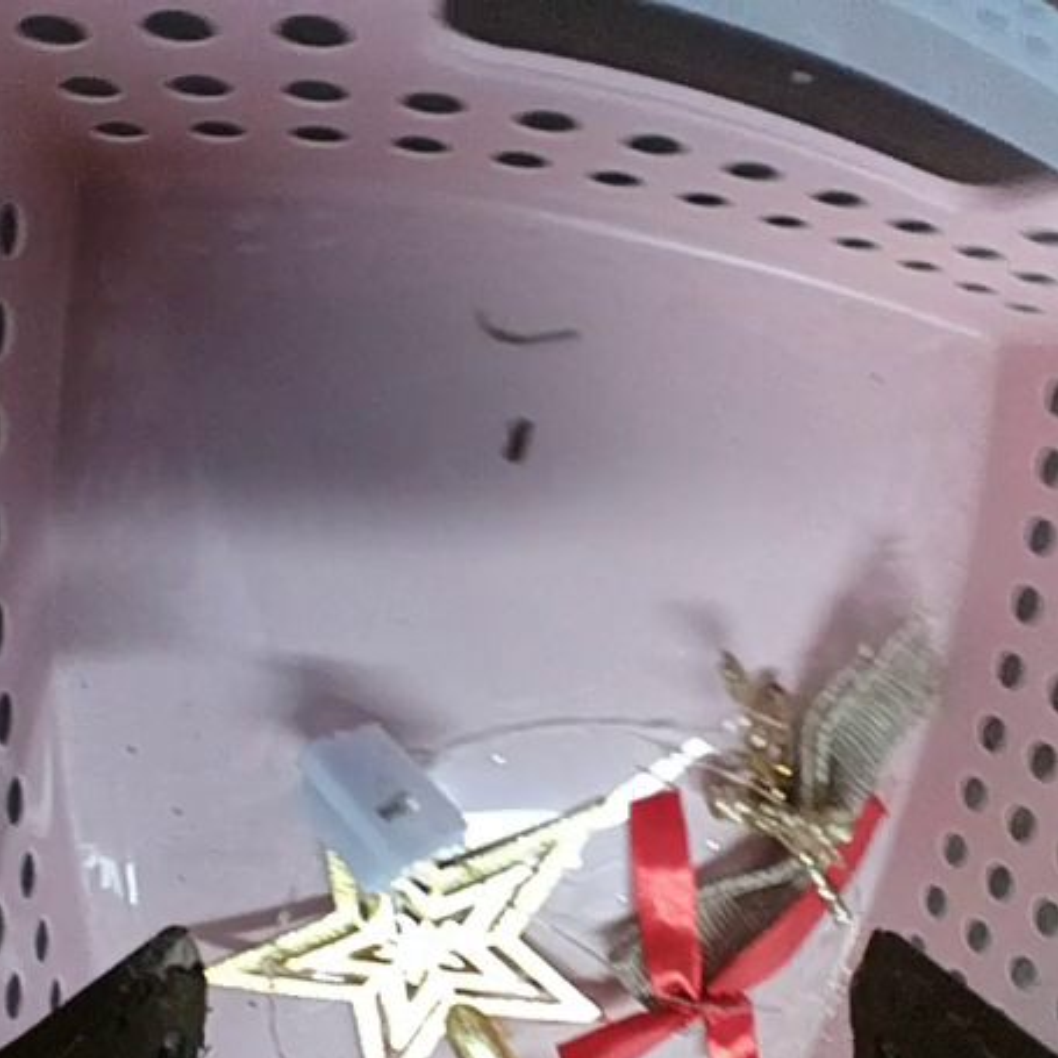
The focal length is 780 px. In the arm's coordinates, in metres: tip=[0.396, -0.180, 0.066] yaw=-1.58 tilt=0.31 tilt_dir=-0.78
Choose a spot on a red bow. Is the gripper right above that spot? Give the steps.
Red bow: pixel (603, 1052)
Spot straight below the gripper: (469, 804)
Gap right in the image ≈ 0.029 m
Gap up in the image ≈ -0.068 m
Image right, in the arm's axes = (cos(yaw), sin(yaw)) = (cos(-1.58), sin(-1.58)) = (-0.009, -1.000)
Image up, in the arm's axes = (-sin(yaw), cos(yaw)) = (1.000, -0.009)
Move = gap right × image right + gap up × image up = 0.029 × (-0.009, -1.000) + (-0.068) × (1.000, -0.009) = (-0.068, -0.028) m
New position = tip + move = (0.396, -0.180) + (-0.068, -0.028) = (0.328, -0.208) m
Distance to move = √((-0.068)² + (-0.028)²) = 0.074 m
Lined up (within 0.02 m)? 0.074 ≥ 0.02, so no
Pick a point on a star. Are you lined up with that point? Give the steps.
Star: pixel (433, 947)
Spot straight below the gripper: (469, 804)
Gap right in the image ≈ -0.008 m
Gap up in the image ≈ -0.034 m
Image right, in the arm's axes = (cos(yaw), sin(yaw)) = (cos(-1.58), sin(-1.58)) = (-0.009, -1.000)
Image up, in the arm's axes = (-sin(yaw), cos(yaw)) = (1.000, -0.009)
Move = gap right × image right + gap up × image up = -0.008 × (-0.009, -1.000) + (-0.034) × (1.000, -0.009) = (-0.034, 0.008) m
New position = tip + move = (0.396, -0.180) + (-0.034, 0.008) = (0.362, -0.172) m
Distance to move = √((-0.034)² + 0.008²) = 0.035 m
Lined up (within 0.02 m)? 0.035 ≥ 0.02, so no
